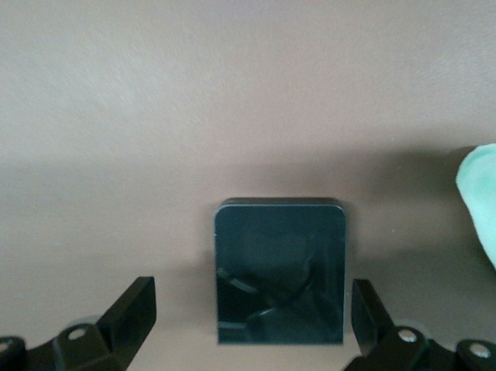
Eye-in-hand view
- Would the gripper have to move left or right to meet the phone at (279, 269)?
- right
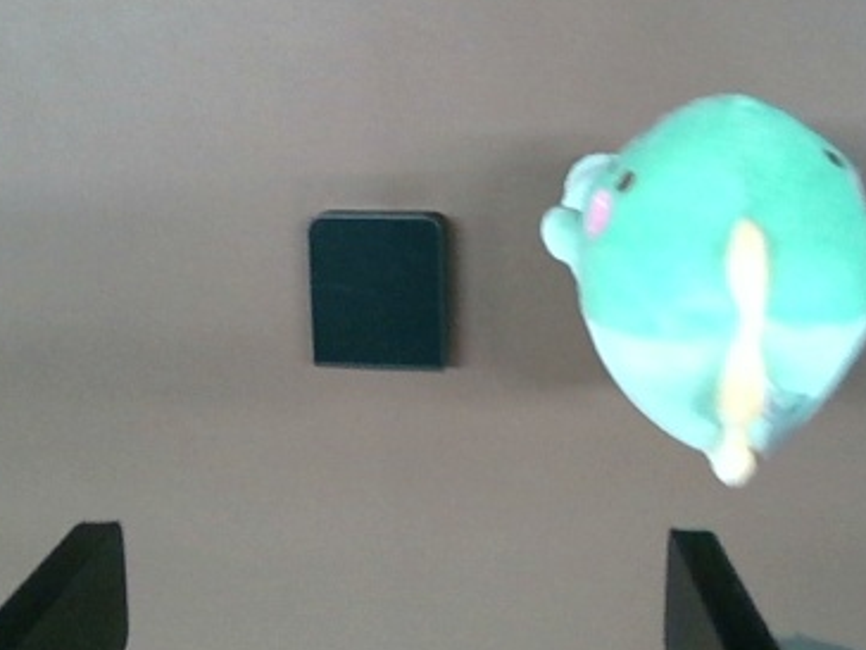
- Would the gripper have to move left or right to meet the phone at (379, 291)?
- left
